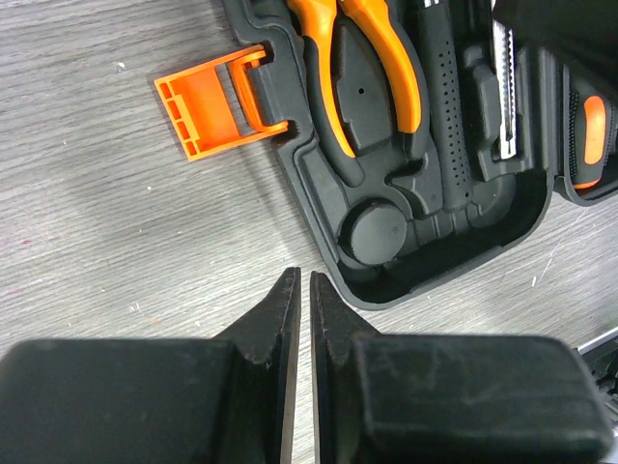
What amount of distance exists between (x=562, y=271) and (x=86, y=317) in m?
0.335

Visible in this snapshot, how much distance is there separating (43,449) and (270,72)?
14.1cm

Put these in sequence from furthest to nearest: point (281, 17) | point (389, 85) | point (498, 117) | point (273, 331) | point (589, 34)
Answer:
point (498, 117) → point (389, 85) → point (281, 17) → point (589, 34) → point (273, 331)

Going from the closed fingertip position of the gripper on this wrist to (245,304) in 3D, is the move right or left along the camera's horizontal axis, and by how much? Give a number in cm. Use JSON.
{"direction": "left", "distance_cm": 3.4}

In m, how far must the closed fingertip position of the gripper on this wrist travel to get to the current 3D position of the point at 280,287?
0.029

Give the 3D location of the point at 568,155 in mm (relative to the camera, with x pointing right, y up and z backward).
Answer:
(148, 45, -214)

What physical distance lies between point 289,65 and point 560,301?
0.988ft

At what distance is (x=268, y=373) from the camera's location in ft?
0.189

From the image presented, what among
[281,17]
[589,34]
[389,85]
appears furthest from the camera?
[389,85]

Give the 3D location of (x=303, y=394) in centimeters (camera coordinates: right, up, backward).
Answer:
(-0.4, -10.7, -25.1)

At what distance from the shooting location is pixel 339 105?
0.173 m

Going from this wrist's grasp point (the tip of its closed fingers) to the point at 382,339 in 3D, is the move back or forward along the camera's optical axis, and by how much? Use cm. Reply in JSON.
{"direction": "back", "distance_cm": 11.3}

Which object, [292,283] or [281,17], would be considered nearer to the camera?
[292,283]

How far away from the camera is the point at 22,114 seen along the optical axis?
0.493 ft

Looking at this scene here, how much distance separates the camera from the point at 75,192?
16.6 cm

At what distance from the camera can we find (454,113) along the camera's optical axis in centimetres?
19.2

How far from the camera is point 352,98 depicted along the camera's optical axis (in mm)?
173

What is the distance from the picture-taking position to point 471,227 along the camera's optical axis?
0.788ft

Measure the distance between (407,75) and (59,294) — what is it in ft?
0.625

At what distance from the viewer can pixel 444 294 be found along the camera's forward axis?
10.45 inches

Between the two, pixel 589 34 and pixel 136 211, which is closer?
pixel 589 34

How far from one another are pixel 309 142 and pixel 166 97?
0.209 feet

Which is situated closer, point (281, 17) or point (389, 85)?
point (281, 17)

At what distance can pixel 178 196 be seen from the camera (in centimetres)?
18.1

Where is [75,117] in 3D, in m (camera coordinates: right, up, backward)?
(-0.098, 0.049, -0.157)

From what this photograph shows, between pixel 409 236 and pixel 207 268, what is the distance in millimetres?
119

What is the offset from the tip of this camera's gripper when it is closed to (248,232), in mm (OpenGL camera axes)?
(-30, 18, -50)
